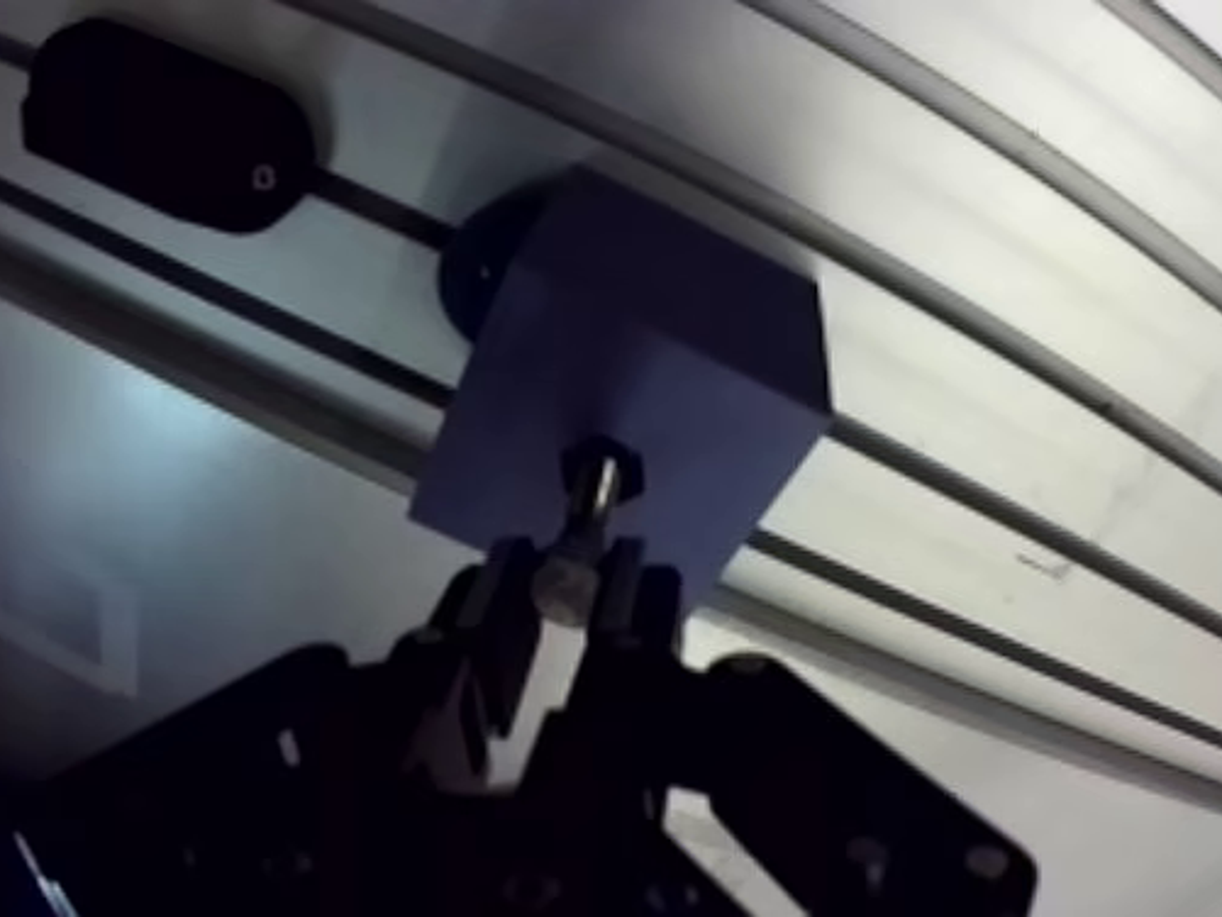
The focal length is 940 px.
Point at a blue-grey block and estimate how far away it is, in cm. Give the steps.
Pixel: (650, 345)
Edges: (480, 333), (783, 485)
Apparent span = sqrt((783 - 480)^2 + (485 - 333)^2) = 339 px
Physical span: about 7.3 cm
Distance = focal length * physical span / apparent span = 940 * 7.3 / 339 = 20.2 cm
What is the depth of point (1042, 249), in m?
0.24
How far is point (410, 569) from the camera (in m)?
0.30
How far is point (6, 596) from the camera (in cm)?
32.7
